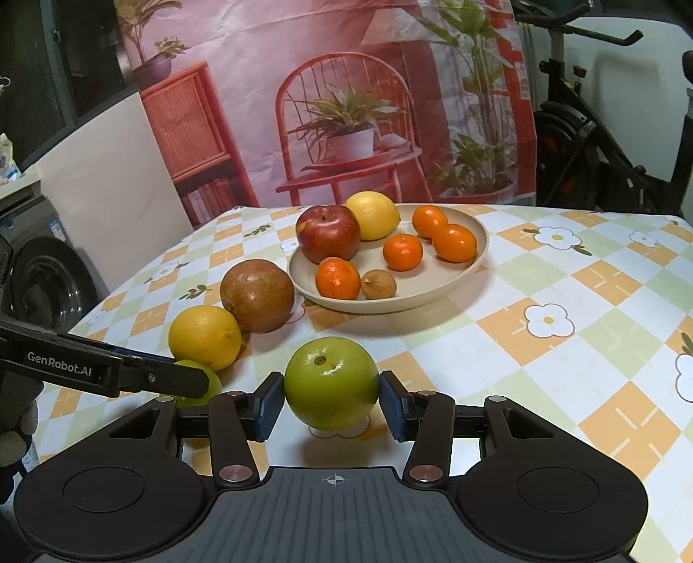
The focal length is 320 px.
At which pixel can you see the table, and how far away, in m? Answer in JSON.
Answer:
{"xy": [607, 277], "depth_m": 0.206}

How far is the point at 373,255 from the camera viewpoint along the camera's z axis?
330mm

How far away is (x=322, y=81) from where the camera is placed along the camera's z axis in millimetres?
736

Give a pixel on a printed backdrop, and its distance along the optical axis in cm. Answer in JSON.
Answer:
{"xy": [347, 87], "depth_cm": 75.5}

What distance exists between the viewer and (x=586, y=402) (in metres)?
0.135

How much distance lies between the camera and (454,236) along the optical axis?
0.270 m

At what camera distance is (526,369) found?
0.562 feet

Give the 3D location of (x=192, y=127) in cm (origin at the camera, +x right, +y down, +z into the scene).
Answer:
(-37.7, -47.5, 72.6)

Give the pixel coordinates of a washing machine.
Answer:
[48, 277]

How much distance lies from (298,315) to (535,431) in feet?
0.767

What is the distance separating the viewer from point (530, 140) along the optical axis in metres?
0.911

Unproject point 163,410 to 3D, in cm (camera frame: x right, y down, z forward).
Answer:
(-4.7, 3.0, 7.9)

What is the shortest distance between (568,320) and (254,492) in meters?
0.232

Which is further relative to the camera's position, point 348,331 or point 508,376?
point 348,331

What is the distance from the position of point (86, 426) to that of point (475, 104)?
3.948 feet

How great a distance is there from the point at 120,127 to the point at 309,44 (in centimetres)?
77.0

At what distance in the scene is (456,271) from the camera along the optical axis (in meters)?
0.270

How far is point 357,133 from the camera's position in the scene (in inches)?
32.90

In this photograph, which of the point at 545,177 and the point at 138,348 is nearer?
the point at 138,348

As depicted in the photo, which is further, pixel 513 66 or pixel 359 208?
pixel 513 66
